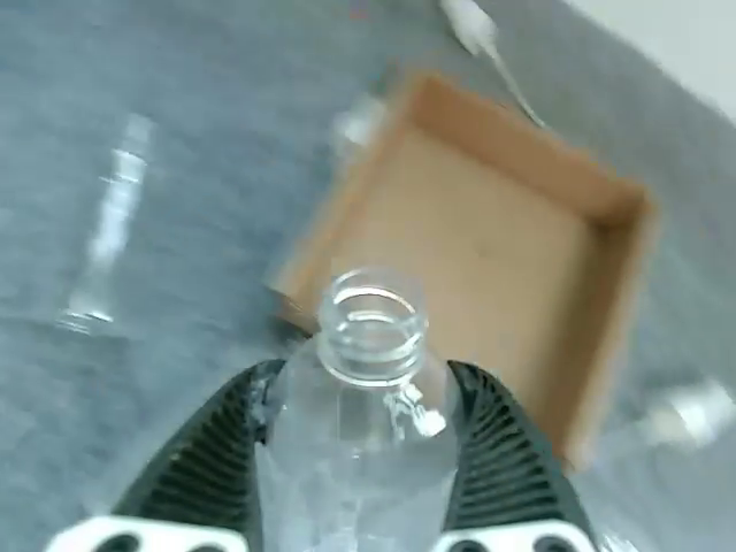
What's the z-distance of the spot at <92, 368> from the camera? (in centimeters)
About 25.9 cm
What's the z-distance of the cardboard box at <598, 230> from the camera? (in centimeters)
About 31.7 cm
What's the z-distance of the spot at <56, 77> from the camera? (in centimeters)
About 30.3 cm
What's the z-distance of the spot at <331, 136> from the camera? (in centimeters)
About 31.5 cm
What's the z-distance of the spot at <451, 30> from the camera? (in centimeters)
About 35.2 cm
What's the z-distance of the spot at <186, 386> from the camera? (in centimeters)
About 26.3 cm
